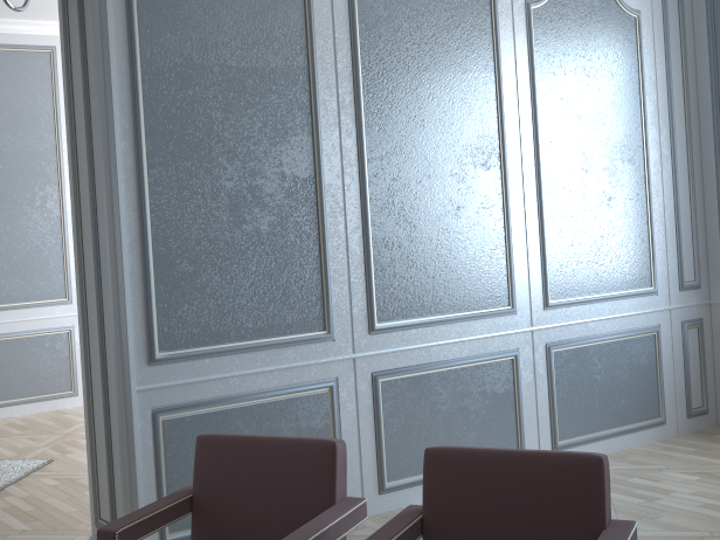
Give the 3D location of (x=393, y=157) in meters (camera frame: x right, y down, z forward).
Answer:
(0.14, -0.48, 4.37)

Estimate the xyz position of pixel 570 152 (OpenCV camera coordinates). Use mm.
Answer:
(1003, -563, 5034)

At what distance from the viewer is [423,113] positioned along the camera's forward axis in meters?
4.48

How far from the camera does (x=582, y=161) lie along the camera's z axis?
200 inches

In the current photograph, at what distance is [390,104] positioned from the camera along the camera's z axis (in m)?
4.37

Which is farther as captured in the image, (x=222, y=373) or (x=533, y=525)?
(x=222, y=373)

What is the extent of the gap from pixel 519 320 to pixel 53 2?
12.3 feet

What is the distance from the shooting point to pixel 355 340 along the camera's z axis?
426 centimetres

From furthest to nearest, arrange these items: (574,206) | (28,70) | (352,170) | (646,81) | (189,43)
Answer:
(28,70) > (646,81) > (574,206) > (352,170) > (189,43)

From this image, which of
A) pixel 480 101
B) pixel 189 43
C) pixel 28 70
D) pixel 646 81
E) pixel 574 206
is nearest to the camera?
pixel 189 43

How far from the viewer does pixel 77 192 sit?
12.4ft

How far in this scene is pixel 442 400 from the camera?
4.54 metres

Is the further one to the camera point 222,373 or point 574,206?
point 574,206

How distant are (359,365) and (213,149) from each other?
1087 mm

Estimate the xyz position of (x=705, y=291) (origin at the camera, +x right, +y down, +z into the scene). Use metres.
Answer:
(1.82, 0.11, 5.66)

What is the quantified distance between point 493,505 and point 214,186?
1.77 m

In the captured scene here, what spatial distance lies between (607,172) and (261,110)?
2.01m

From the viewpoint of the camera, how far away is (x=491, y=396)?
4.72 m

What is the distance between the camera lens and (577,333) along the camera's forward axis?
16.6ft

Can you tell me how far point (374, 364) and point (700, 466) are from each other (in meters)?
1.66

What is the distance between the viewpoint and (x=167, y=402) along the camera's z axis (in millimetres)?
3741

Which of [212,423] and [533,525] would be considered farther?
[212,423]

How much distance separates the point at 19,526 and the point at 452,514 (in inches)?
97.0
